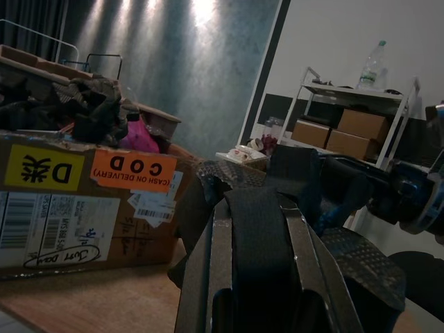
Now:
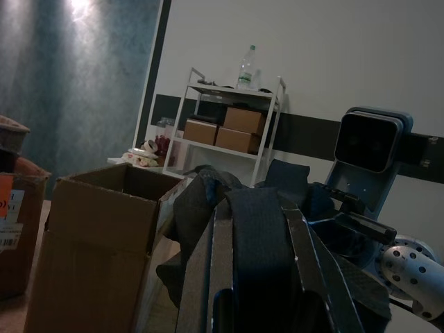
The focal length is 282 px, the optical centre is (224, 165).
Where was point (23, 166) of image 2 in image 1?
[176, 152]
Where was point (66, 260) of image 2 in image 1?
hidden
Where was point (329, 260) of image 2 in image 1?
on the gripper
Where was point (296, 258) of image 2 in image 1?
on the gripper
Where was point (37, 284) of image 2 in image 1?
hidden
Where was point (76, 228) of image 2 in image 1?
hidden
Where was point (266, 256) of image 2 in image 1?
on the gripper
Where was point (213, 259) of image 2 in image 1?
on the gripper
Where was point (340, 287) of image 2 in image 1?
on the gripper
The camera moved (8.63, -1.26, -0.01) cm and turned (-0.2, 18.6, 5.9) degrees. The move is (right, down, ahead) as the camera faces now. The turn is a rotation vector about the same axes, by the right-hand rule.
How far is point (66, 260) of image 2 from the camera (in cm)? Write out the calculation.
In image 1: hidden, so can't triangulate
Depth ~ 30.8 cm
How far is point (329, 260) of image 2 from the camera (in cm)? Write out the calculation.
In image 1: it moves with the camera, so can't triangulate
Depth ~ 7.0 cm
